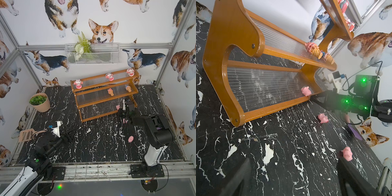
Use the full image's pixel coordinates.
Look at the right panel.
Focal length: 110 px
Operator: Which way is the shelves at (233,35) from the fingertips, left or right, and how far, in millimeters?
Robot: left 102
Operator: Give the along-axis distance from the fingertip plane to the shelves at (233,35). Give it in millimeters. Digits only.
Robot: 155
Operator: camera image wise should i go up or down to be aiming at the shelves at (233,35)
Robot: up
